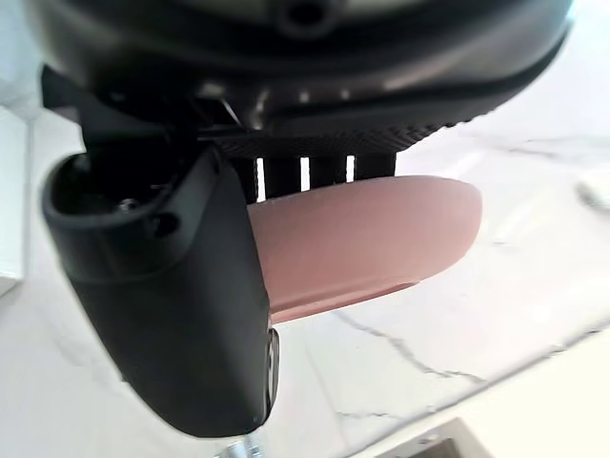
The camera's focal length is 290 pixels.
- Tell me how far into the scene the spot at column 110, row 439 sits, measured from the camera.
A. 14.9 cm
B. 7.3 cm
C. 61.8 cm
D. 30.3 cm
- C. 61.8 cm
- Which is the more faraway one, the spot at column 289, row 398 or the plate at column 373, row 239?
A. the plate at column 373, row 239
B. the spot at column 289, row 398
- B. the spot at column 289, row 398
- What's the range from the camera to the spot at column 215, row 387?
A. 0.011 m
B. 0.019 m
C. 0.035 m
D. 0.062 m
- D. 0.062 m
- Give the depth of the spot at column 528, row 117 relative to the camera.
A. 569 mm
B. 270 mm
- A. 569 mm
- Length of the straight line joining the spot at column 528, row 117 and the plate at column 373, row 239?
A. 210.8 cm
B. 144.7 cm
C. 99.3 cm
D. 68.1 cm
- D. 68.1 cm
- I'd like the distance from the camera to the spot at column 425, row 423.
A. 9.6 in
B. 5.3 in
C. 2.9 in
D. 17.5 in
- D. 17.5 in
